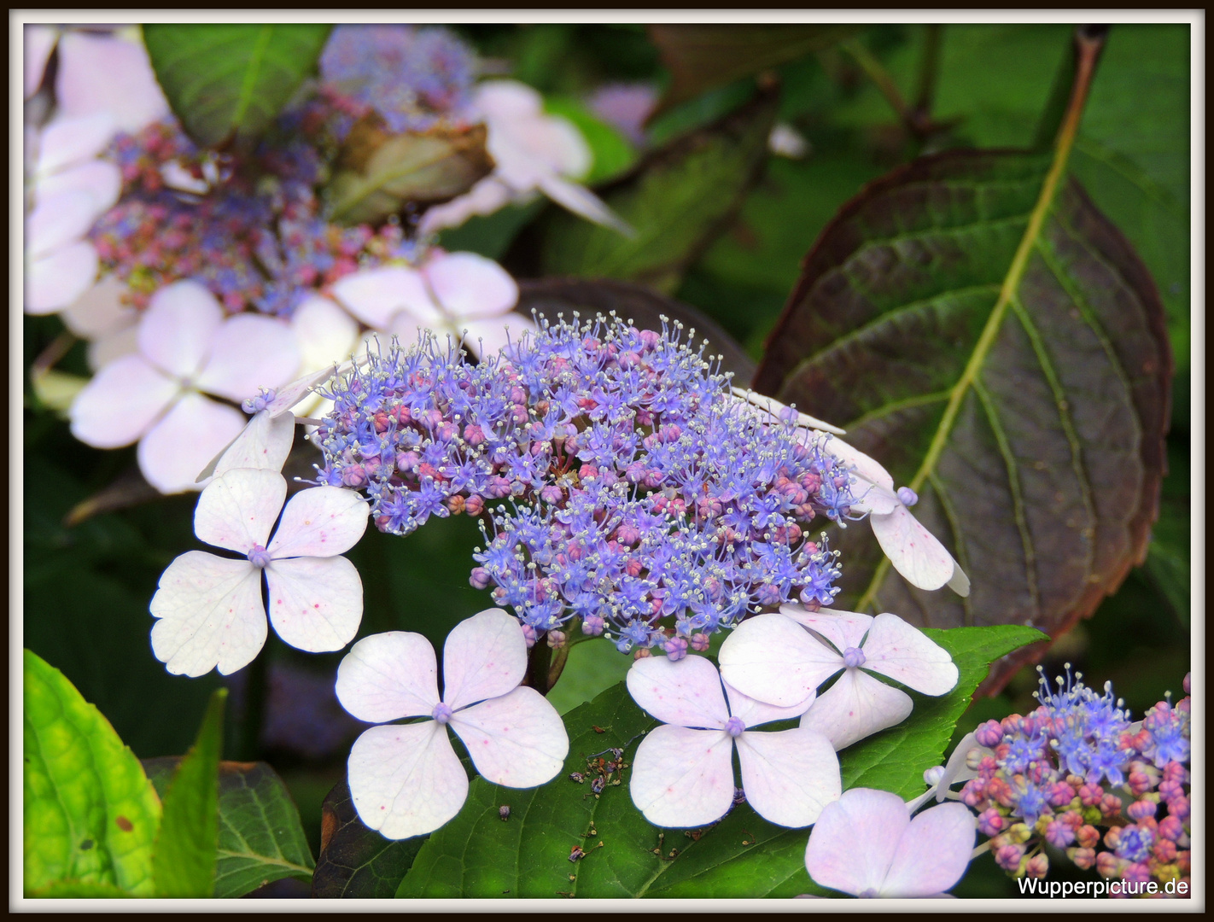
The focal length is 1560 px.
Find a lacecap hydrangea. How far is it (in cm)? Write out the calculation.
Pixel: (594, 479)
Edge pixels: (328, 395), (834, 551)
Size in pixels = sqrt((834 - 328)^2 + (551 - 395)^2) = 530 px
True size: about 7.1 cm
Depth = focal length * true size / size in pixels = 1560 * 7.1 / 530 = 20.9 cm
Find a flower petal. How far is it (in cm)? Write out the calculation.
Pixel: (405, 779)
Edge pixels: (350, 755), (463, 803)
Size in pixels = sqrt((463 - 350)^2 + (803 - 755)^2) = 123 px
True size: about 1.5 cm
Depth = focal length * true size / size in pixels = 1560 * 1.5 / 123 = 19.0 cm
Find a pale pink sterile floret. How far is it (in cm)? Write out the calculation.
Pixel: (829, 652)
Edge pixels: (722, 652), (955, 681)
Size in pixels = sqrt((955 - 722)^2 + (681 - 652)^2) = 235 px
True size: about 3.0 cm
Depth = focal length * true size / size in pixels = 1560 * 3.0 / 235 = 19.9 cm
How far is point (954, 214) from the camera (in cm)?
30.5
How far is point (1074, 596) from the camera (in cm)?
26.3
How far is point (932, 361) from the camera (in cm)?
28.8
